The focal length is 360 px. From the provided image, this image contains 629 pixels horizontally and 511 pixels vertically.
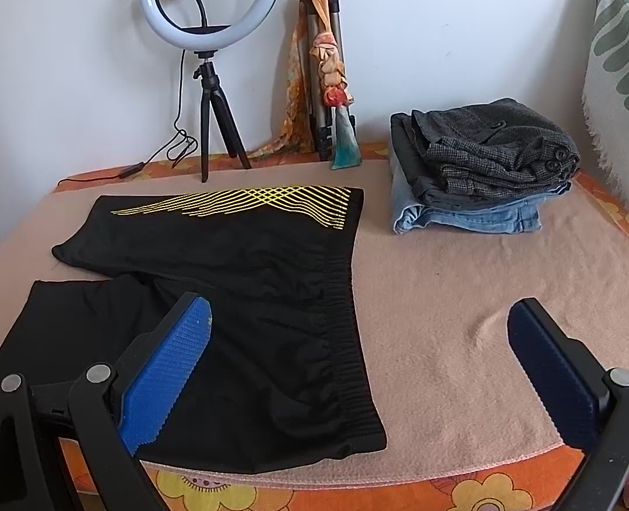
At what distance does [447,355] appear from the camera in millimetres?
312

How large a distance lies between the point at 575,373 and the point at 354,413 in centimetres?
22.5

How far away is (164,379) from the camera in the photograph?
0.276 ft

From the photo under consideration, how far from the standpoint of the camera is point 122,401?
2.62 inches

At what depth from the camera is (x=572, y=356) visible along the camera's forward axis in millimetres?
69

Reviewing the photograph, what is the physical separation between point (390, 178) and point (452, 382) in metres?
0.369

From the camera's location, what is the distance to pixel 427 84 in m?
0.608

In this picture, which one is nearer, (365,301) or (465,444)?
(465,444)

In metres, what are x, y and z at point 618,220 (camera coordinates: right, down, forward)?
(0.468, -0.034, 0.411)

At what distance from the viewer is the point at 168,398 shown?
0.279 feet

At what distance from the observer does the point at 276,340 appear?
1.097 feet

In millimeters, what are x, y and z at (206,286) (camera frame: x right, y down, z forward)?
(-123, 37, 396)

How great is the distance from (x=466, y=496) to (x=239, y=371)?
218 mm

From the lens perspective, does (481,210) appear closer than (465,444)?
No

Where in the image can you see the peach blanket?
(501, 342)

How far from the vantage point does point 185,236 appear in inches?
19.57

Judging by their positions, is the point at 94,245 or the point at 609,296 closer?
the point at 609,296

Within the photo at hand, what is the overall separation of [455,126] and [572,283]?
0.942 feet
